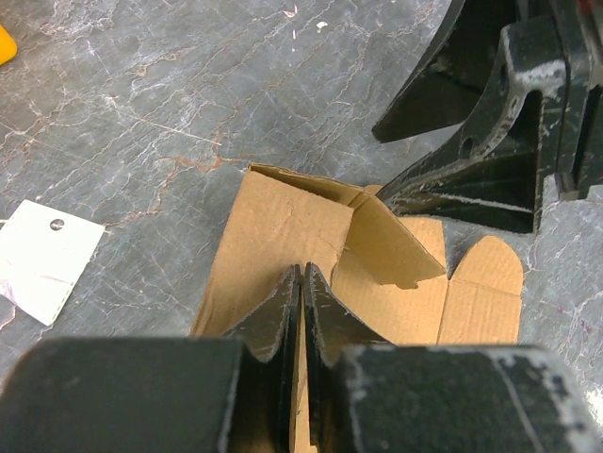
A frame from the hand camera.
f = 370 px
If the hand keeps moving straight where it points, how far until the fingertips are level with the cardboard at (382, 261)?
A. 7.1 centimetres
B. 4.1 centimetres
B.
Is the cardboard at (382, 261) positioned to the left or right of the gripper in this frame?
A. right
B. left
A.
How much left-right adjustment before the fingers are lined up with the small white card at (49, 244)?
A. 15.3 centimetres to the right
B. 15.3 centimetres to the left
B.
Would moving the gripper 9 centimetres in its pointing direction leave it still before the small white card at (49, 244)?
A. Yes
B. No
B.
